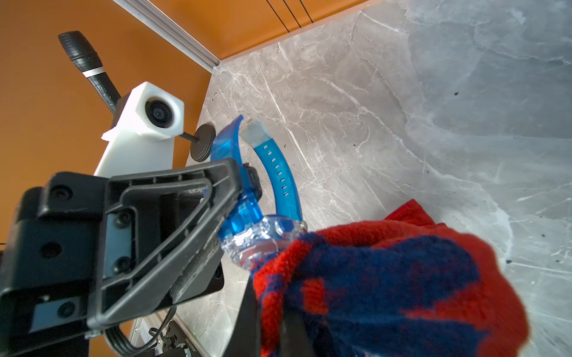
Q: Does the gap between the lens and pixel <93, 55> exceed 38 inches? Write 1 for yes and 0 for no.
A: 0
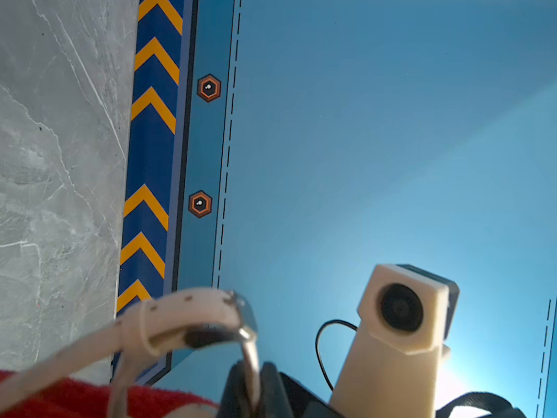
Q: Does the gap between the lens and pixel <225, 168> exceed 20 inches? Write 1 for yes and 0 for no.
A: 1
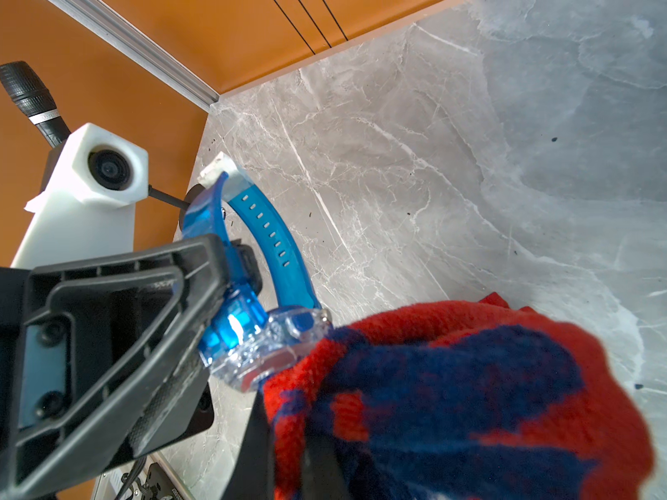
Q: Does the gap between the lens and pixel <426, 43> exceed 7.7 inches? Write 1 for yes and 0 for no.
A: 1
